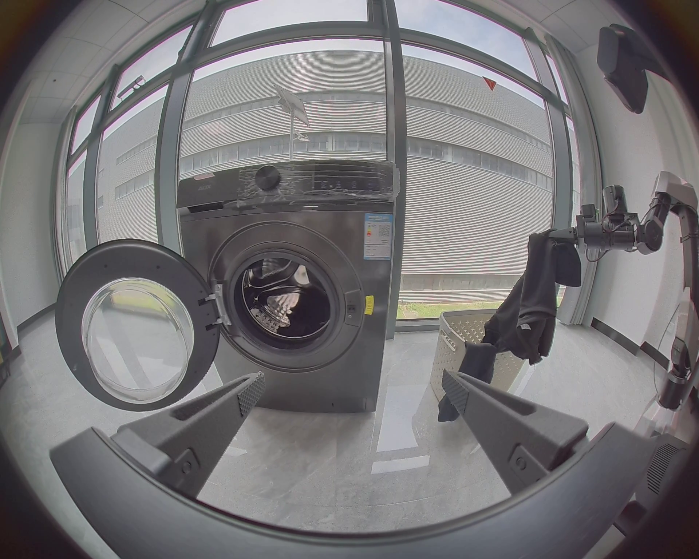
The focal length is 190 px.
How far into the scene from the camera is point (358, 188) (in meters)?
0.40

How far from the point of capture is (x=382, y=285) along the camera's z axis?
47.7 cm

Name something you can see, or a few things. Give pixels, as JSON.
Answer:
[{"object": "machine", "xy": [292, 292]}]

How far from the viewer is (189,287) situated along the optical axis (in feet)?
1.29

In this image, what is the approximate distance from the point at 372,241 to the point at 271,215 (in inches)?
9.75

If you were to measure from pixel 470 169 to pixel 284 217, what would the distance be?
1.17 metres

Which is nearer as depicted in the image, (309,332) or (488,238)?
(309,332)

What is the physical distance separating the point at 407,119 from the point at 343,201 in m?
0.90

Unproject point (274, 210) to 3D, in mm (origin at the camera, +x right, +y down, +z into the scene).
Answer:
(-174, -162, 411)

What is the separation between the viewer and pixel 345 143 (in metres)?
0.91

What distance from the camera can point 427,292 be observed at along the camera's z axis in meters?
1.21

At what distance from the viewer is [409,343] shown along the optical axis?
1092 millimetres

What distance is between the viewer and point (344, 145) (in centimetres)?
91.1

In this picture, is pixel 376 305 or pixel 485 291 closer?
pixel 376 305

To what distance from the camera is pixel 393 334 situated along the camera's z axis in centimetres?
112.5

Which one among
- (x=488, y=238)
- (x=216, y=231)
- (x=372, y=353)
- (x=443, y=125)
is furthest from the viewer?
(x=488, y=238)

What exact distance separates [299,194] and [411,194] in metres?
0.81

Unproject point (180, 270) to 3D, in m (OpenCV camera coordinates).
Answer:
(-0.411, -0.023, 0.369)
